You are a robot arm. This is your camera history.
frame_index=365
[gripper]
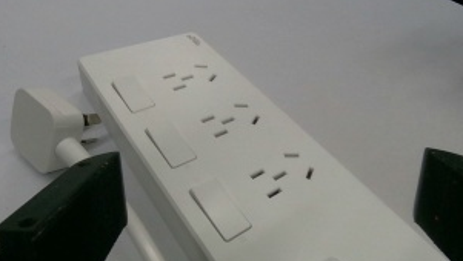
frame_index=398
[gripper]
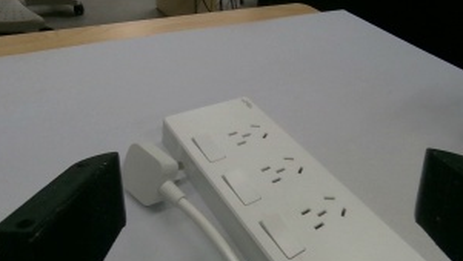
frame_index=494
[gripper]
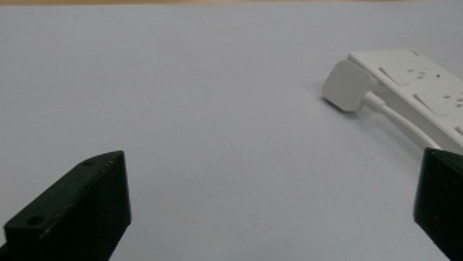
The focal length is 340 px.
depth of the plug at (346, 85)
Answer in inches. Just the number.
11

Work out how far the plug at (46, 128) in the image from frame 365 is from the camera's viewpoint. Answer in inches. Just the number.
6

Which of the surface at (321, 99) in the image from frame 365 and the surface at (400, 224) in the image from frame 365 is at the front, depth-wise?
surface at (400, 224) in the image from frame 365

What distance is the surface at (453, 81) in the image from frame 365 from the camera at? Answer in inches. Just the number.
11

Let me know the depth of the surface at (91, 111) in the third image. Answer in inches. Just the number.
10

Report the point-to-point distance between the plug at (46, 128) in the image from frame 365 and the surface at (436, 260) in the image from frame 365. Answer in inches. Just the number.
7

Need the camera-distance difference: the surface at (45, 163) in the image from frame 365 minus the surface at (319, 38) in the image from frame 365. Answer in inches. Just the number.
-6

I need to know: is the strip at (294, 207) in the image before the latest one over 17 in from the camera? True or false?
False.

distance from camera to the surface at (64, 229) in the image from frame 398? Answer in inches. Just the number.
3

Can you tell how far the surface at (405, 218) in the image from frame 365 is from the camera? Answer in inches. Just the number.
7

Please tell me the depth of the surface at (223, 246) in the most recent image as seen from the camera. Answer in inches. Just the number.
7

